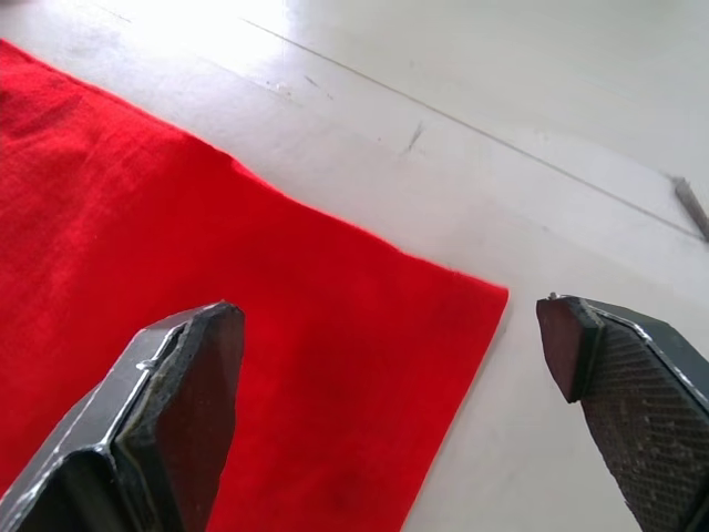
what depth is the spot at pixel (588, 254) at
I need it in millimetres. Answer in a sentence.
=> In camera coordinates, the spot at pixel (588, 254) has a depth of 165 mm.
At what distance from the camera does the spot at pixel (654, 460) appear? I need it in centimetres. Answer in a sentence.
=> Relative to the camera, the spot at pixel (654, 460) sits at a depth of 6.6 cm.
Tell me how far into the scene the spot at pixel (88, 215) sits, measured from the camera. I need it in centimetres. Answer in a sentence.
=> The z-distance from the camera to the spot at pixel (88, 215) is 14.9 cm.
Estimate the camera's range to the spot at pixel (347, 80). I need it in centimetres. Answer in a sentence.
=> From where the picture was taken, the spot at pixel (347, 80) is about 20.6 cm away.
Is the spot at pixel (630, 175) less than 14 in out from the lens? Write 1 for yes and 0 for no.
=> 1
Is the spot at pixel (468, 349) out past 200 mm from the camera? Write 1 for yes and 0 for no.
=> 0
